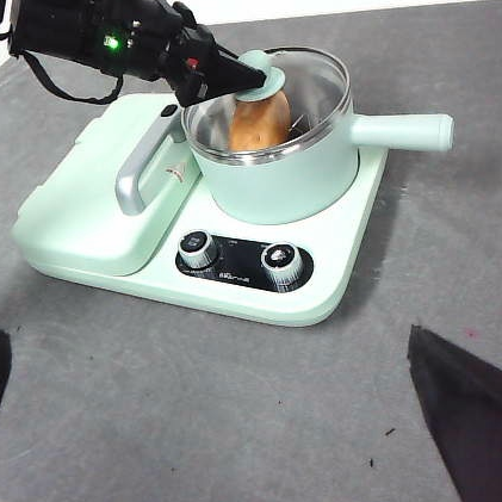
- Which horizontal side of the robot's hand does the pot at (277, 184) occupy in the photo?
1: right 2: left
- 1
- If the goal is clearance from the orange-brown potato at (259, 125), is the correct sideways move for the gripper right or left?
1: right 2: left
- 2
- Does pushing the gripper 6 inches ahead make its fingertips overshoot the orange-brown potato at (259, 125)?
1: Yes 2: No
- 2
